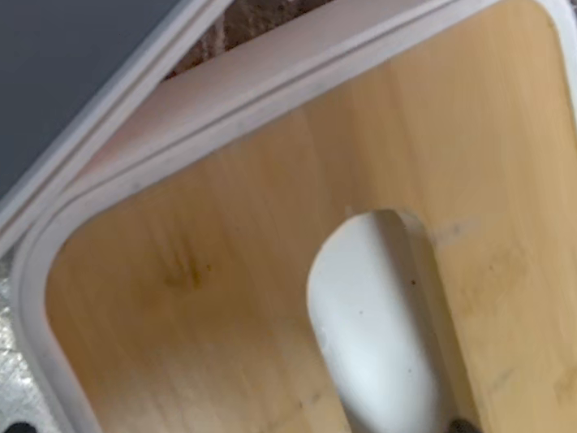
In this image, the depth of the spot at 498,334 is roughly 0.132 metres.
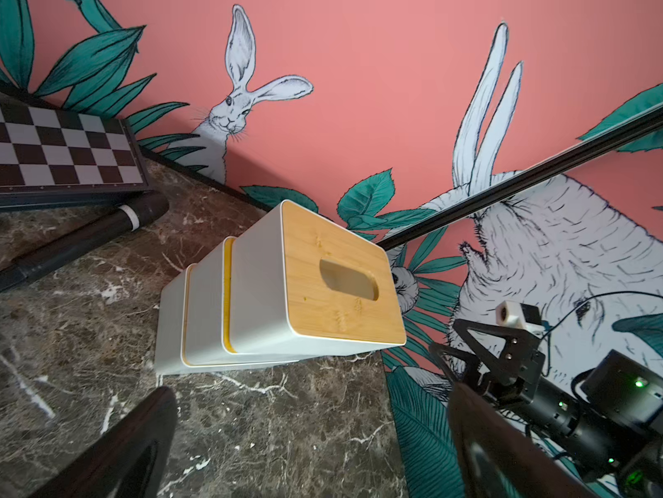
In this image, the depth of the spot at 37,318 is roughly 0.305 metres.
